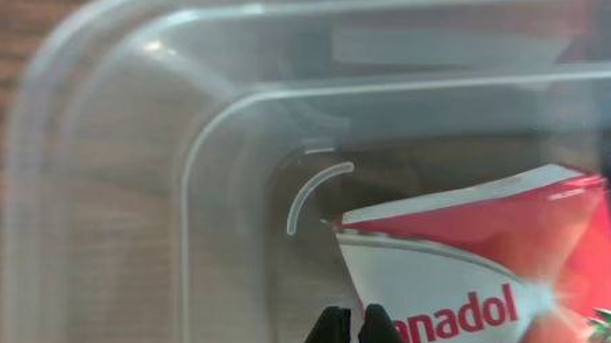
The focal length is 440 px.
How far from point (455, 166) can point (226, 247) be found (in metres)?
0.080

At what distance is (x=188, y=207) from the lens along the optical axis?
151mm

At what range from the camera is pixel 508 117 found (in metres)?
0.143

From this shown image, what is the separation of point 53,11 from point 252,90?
77 millimetres

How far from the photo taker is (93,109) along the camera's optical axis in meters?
0.158

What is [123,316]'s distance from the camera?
0.500 feet

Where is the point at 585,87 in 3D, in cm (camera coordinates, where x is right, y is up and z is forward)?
(9.4, 2.8, 13.9)

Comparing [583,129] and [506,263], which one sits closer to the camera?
[506,263]

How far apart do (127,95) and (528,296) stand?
0.141 m

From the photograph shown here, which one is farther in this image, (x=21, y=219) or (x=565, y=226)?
(x=21, y=219)

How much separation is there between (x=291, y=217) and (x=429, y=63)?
0.227ft

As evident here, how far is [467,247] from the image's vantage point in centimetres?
11.8

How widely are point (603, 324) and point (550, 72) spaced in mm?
80

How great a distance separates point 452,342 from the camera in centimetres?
11.5

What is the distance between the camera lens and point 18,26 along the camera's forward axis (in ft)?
0.537

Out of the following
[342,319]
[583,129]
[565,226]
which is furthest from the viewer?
[583,129]

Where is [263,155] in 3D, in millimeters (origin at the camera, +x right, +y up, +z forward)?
(-14, 5, 150)

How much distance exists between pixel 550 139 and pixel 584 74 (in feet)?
0.081

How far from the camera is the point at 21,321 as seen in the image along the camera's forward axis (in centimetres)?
15.7

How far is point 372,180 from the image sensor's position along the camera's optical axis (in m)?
0.146

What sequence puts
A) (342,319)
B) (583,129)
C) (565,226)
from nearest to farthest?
(342,319), (565,226), (583,129)

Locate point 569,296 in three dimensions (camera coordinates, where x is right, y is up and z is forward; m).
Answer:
(0.071, -0.033, 0.111)

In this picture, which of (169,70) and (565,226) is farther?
(169,70)
